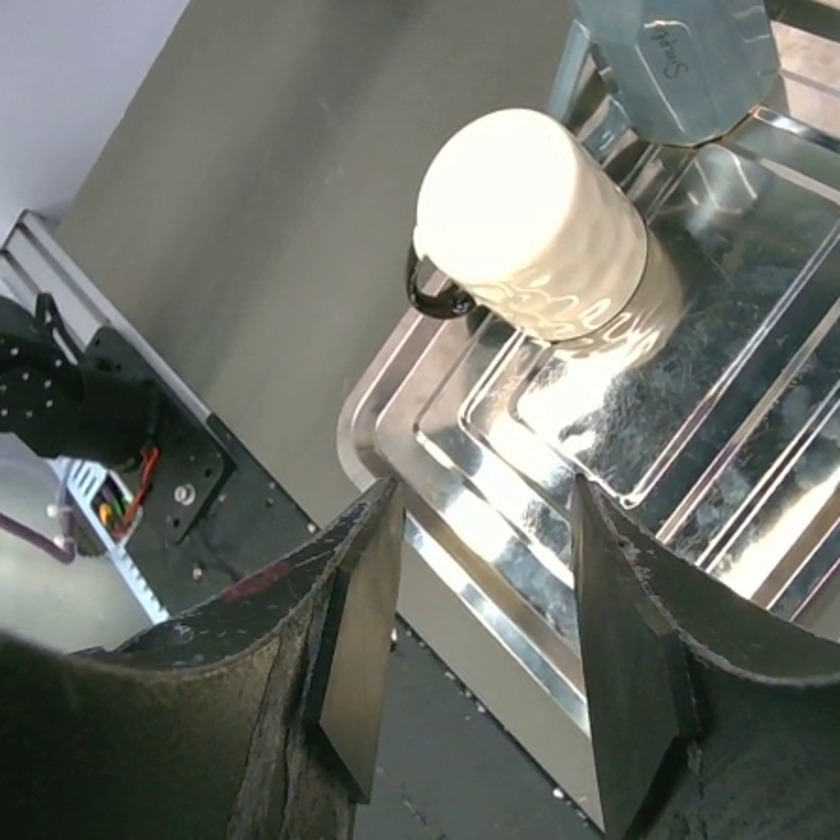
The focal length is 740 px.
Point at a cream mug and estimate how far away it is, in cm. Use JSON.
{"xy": [536, 237], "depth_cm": 30.9}
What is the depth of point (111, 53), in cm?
65.0
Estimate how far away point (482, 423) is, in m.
0.40
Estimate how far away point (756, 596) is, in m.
0.32
